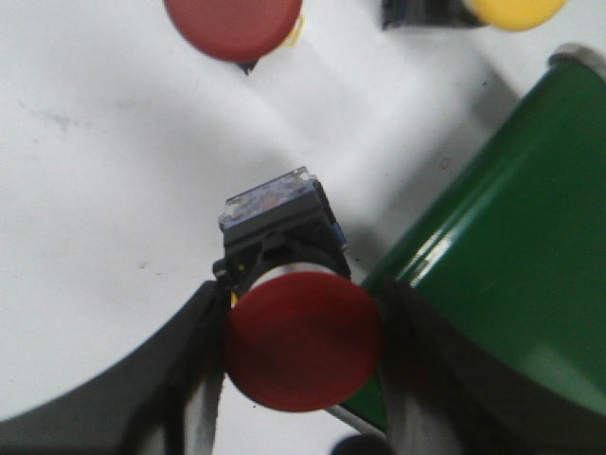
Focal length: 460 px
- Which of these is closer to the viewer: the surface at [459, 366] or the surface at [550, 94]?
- The surface at [459, 366], it seems.
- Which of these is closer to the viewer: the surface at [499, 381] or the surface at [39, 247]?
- The surface at [499, 381], it seems.
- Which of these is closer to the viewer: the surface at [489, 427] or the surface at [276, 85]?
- The surface at [489, 427], it seems.
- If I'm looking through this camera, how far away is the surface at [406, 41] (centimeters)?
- Depth: 21.7 cm.
